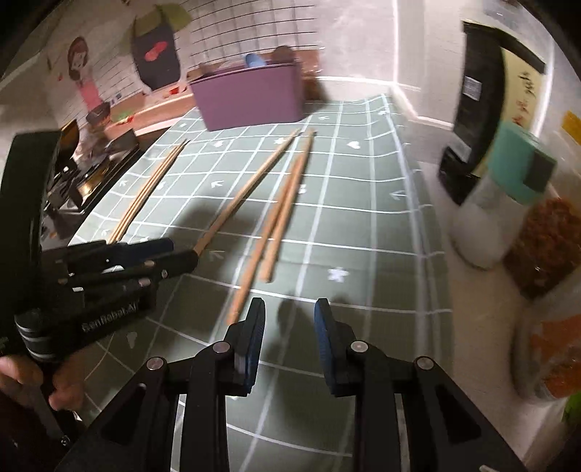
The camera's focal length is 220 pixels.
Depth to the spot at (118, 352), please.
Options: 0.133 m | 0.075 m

0.133 m

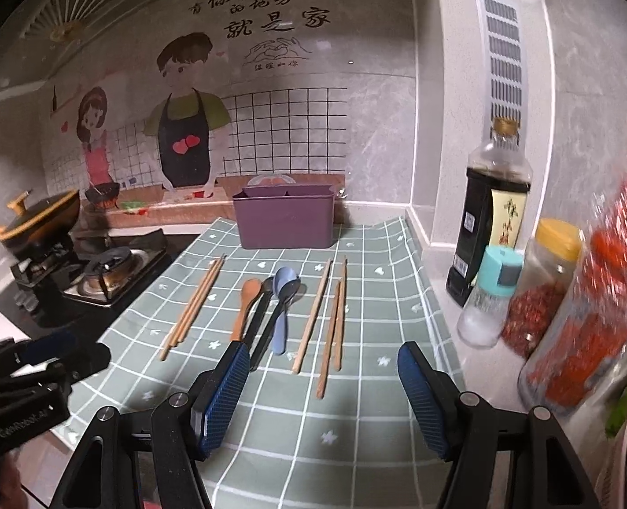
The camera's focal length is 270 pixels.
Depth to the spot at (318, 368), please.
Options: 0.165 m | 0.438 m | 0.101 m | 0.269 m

0.269 m

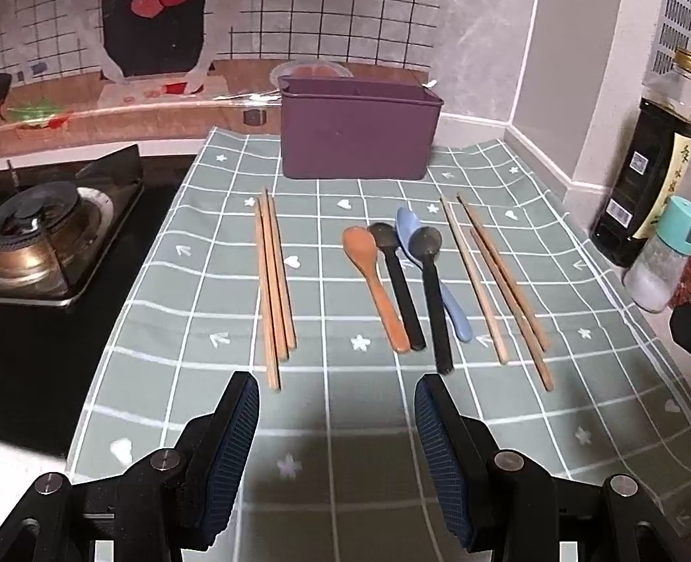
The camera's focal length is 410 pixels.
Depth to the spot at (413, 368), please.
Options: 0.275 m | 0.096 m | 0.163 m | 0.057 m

0.275 m

